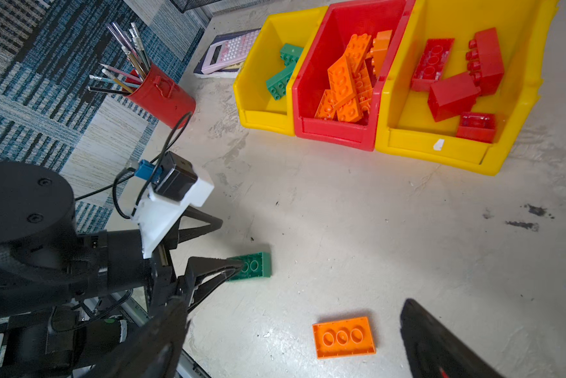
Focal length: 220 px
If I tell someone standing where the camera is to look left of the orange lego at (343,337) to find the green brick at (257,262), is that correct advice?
Yes.
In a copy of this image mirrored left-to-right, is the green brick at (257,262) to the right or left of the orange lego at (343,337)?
Right.
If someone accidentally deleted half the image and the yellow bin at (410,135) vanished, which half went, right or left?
Right.
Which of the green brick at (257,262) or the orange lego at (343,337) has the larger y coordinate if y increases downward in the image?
The orange lego.
